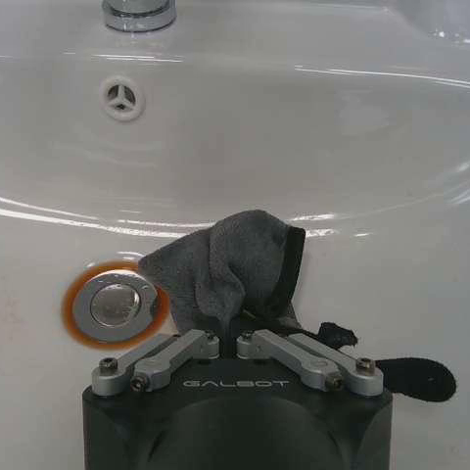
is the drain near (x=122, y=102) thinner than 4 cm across Yes
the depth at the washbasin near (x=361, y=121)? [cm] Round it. Estimated at 24 cm.
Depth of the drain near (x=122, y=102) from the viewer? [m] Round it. Maybe 0.25 m.
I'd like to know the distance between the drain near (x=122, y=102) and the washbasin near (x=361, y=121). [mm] The distance is about 154 mm.
